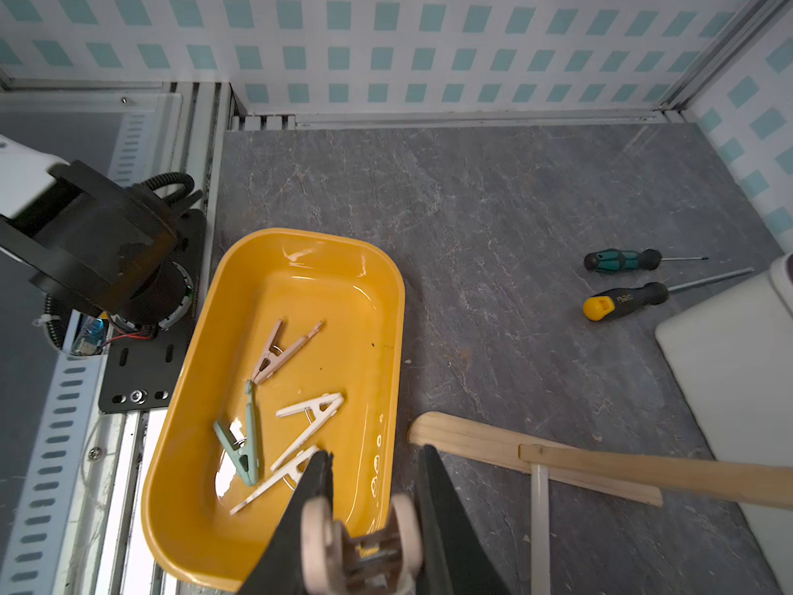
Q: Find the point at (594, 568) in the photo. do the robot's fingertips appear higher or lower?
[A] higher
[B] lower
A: [A]
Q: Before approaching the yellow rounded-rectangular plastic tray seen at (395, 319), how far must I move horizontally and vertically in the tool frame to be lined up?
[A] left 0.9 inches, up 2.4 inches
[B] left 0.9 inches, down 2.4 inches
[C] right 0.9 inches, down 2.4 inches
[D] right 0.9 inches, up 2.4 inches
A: [C]
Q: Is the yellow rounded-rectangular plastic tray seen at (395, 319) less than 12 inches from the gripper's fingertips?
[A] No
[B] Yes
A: [B]
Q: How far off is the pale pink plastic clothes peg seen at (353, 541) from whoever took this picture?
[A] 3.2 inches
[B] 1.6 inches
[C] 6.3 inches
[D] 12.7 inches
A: [A]
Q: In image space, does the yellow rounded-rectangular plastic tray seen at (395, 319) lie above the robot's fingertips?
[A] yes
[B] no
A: [A]
